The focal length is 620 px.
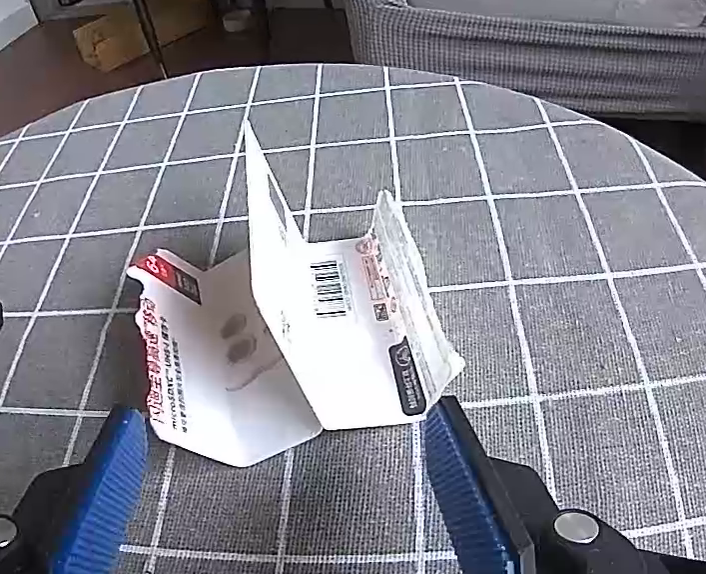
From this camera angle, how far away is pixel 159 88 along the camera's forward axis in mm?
298

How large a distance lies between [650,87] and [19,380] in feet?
3.135

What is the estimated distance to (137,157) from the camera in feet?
0.843

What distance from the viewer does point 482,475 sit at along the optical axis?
9.1 cm

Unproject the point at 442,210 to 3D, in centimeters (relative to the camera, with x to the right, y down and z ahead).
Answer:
(3.1, -2.6, 20.9)

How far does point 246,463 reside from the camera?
0.499 ft

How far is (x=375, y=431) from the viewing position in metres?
0.155

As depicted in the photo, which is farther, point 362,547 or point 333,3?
point 333,3

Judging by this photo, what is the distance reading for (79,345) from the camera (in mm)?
186

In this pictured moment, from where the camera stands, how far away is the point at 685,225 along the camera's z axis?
0.620 ft

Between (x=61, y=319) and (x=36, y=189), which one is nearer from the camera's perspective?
(x=61, y=319)

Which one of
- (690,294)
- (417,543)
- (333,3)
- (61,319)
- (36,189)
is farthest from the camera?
(333,3)

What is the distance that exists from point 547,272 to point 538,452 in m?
0.061

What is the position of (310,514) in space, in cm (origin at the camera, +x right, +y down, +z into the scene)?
(-0.9, 5.5, 14.1)

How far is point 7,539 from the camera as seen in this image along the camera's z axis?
0.069 m

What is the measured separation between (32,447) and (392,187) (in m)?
0.150

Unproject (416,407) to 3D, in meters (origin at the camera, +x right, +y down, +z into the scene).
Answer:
(0.017, 0.031, 0.158)

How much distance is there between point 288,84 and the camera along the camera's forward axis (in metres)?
0.282

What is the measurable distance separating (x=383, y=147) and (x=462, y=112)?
0.132ft

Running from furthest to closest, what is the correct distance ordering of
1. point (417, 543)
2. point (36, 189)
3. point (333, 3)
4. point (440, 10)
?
point (333, 3), point (440, 10), point (36, 189), point (417, 543)

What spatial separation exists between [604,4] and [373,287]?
801 mm

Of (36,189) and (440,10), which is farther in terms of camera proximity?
(440,10)

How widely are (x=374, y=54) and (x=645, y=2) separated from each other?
0.441 metres
